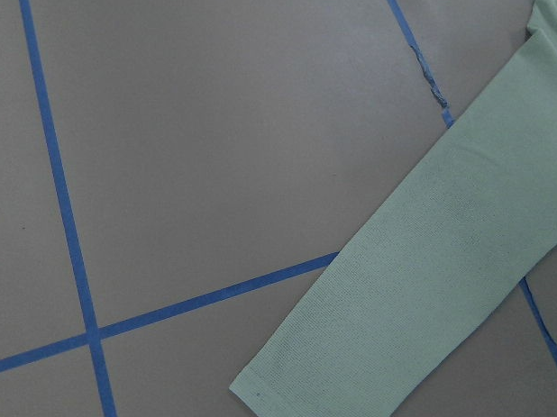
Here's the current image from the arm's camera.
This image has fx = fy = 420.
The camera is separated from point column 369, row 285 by 39.7 cm.
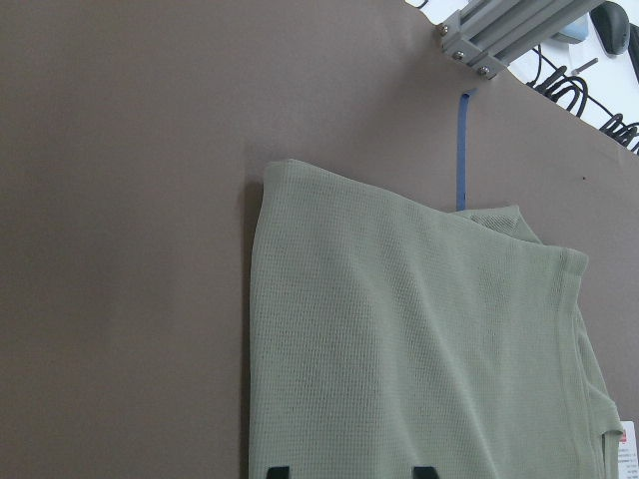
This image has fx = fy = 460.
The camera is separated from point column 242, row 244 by 27.8 cm.
